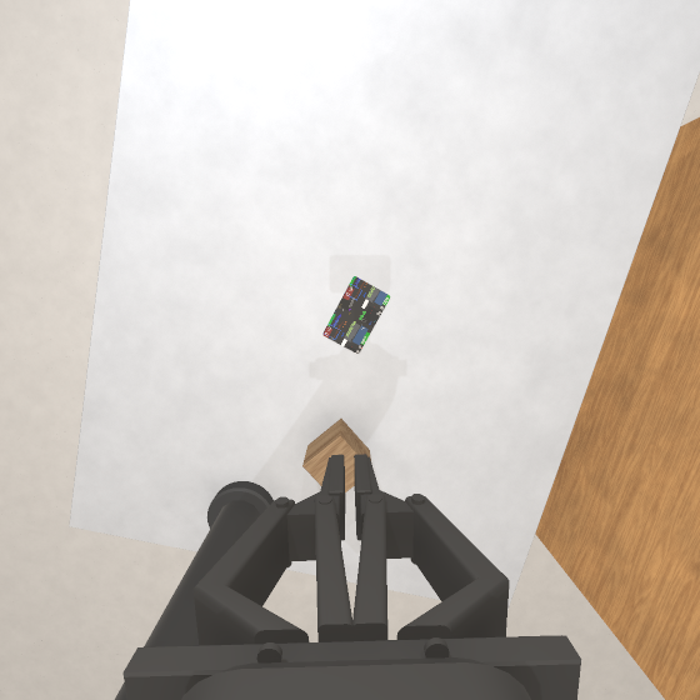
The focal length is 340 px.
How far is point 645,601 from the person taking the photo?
0.506 meters

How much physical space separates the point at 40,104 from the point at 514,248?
4.457 feet

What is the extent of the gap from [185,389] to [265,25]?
17.34 inches

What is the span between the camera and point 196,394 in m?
0.457

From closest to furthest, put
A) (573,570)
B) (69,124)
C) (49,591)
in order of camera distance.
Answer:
(573,570)
(69,124)
(49,591)

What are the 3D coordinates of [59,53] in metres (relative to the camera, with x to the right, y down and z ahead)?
(-0.818, -0.835, 0.970)

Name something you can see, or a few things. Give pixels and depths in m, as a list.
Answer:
- cube [334,444]: 0.407 m
- card [356,315]: 0.441 m

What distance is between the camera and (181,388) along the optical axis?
17.94 inches

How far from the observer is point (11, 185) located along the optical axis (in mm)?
1025

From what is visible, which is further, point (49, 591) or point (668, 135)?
point (49, 591)

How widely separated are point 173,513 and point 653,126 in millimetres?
788

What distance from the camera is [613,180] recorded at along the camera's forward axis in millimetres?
419

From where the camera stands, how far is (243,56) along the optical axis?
1.290 feet

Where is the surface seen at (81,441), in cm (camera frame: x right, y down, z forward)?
(-36.3, 12.4, 46.6)

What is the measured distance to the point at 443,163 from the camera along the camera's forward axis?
414mm

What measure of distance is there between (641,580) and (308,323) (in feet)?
2.057

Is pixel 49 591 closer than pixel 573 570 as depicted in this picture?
No

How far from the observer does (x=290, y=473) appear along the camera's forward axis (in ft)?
1.564
